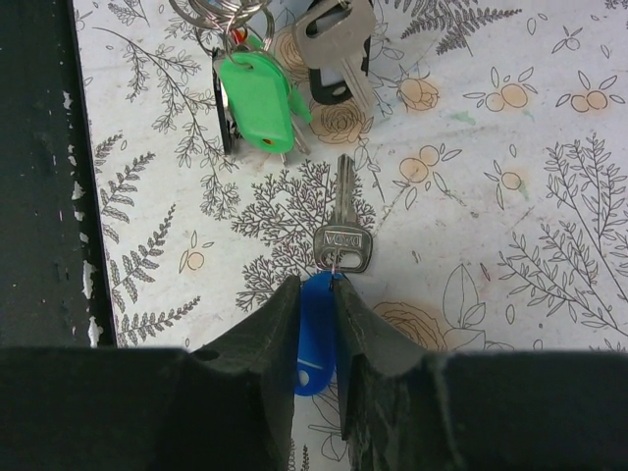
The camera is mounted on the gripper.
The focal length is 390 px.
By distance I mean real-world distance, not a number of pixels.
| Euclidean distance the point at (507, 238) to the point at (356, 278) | 6.4 centimetres |
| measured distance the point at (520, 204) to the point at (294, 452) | 13.4 centimetres |
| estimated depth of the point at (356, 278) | 15.6 centimetres |
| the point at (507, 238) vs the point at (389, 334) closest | The point at (389, 334) |
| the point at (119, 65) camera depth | 18.9 centimetres |
